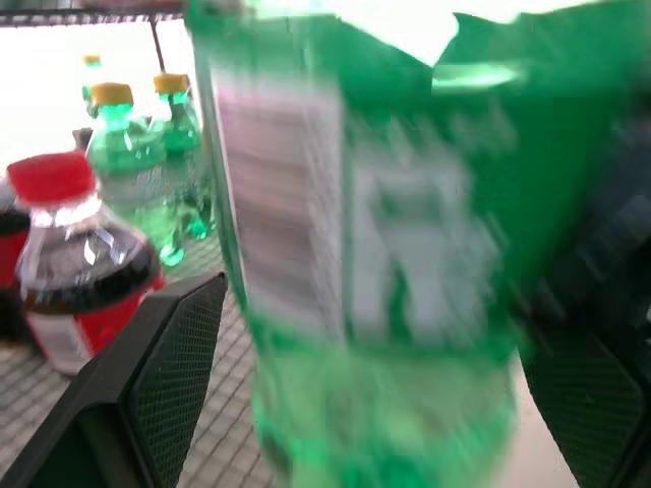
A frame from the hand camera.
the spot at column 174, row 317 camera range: 0.07 meters
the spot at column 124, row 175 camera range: 0.32 meters
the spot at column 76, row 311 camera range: 0.17 meters
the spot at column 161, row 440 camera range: 0.06 meters
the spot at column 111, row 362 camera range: 0.06 meters
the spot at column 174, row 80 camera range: 0.36 meters
